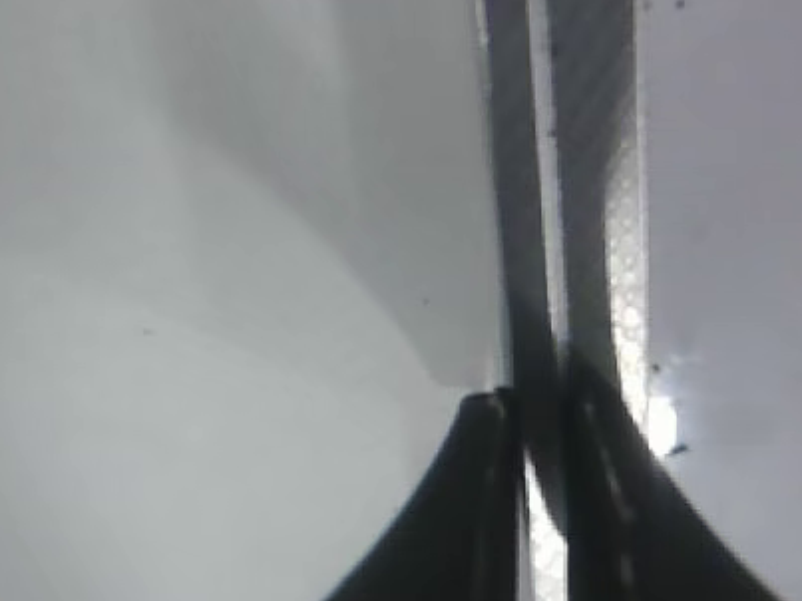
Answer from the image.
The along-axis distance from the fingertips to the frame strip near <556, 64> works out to 0.014 meters.
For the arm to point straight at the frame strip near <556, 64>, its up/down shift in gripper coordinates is 0.051 meters up.
